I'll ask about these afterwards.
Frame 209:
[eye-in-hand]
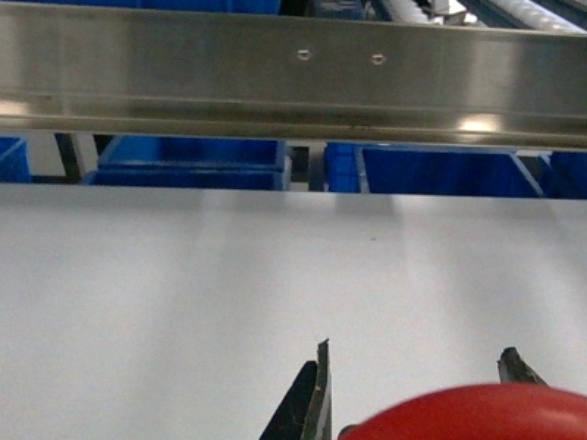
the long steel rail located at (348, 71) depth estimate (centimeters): 47.0
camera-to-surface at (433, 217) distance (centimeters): 57.3
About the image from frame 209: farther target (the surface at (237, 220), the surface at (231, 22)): surface at (237, 220)
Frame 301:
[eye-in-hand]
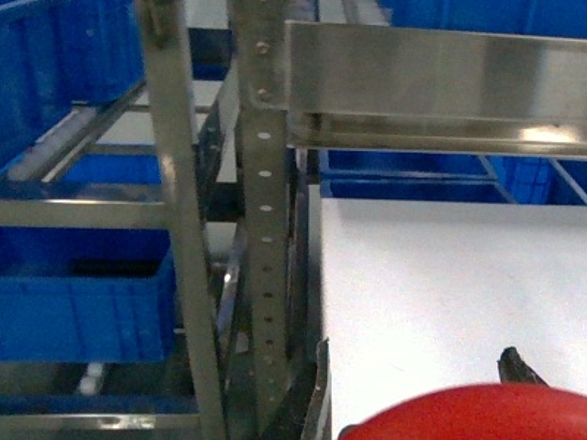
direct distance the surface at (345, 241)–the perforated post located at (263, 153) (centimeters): 18.1
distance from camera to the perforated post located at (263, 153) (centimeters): 67.2
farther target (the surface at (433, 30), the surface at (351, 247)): surface at (351, 247)
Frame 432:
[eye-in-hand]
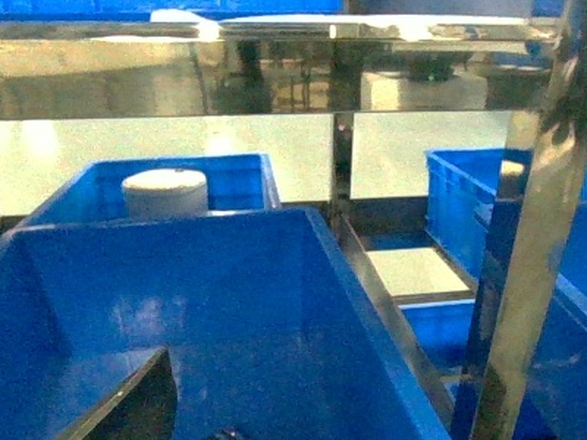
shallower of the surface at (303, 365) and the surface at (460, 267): surface at (303, 365)
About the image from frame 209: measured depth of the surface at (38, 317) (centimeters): 46.7
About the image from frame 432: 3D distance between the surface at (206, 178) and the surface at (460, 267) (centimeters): 47.0
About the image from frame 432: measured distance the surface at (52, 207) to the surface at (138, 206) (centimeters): 18.5
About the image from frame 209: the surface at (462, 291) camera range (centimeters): 48.7
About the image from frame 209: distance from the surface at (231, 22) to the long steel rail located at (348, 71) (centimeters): 9.5
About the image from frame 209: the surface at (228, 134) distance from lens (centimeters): 51.1
